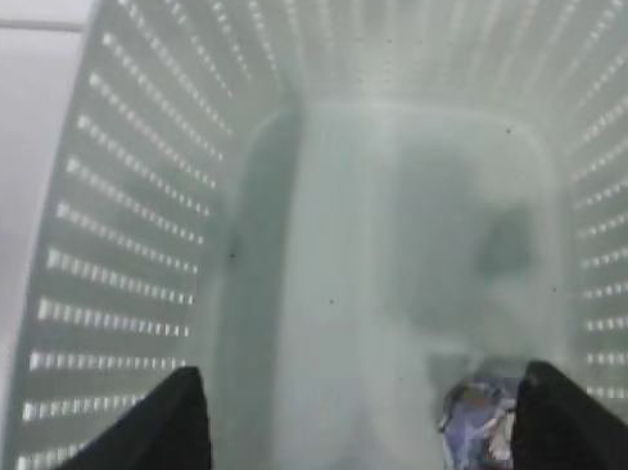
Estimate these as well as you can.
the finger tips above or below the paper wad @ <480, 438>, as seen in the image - Above
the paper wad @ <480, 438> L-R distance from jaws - Right by 4 centimeters
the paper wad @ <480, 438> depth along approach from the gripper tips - 5 centimeters
